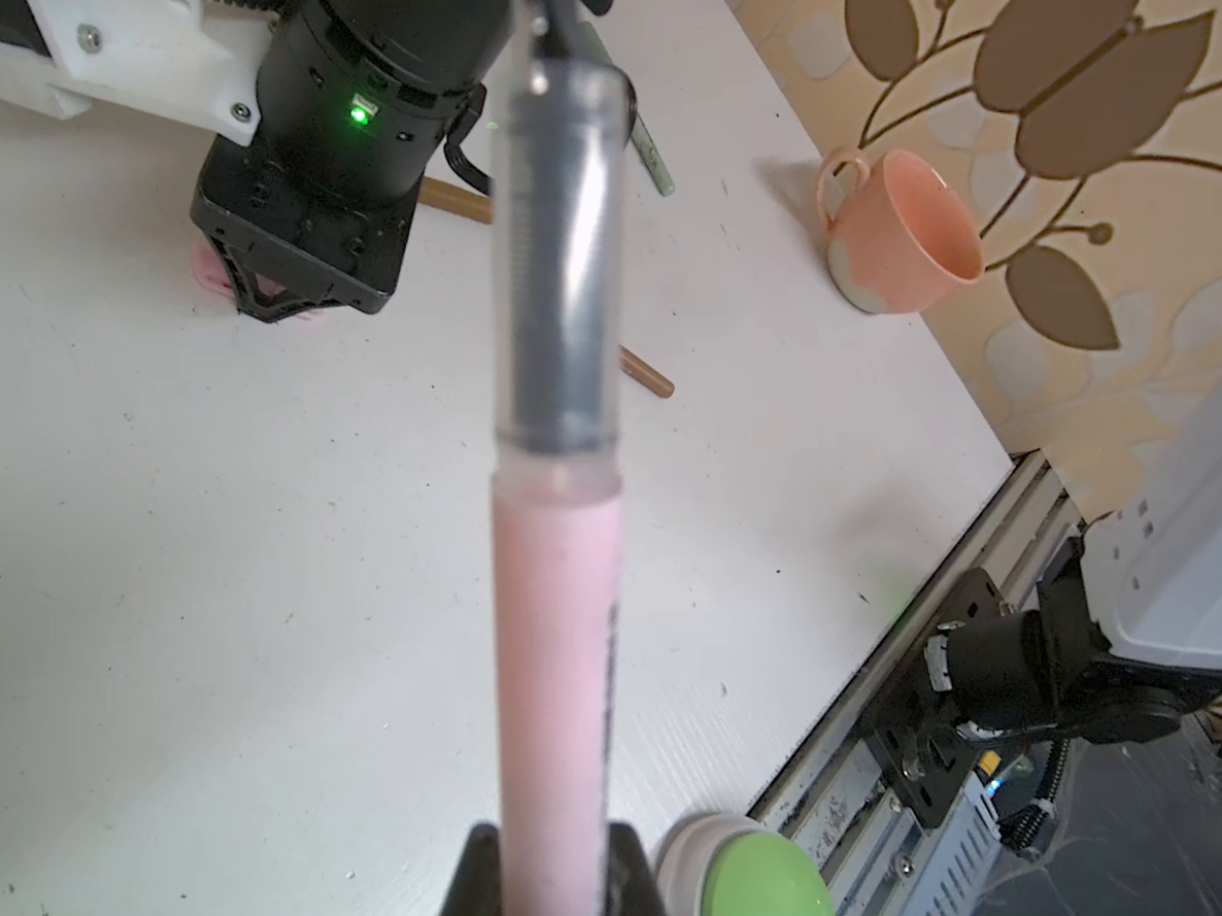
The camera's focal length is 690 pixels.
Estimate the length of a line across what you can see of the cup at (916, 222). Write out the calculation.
Actual size ~ 12.3 cm
Edges: (828, 240), (969, 212)
Size in pixels = sqrt((969 - 828)**2 + (240 - 212)**2) = 144 px
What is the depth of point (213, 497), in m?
0.275
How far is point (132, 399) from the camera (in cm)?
27.3
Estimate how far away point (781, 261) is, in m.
0.545
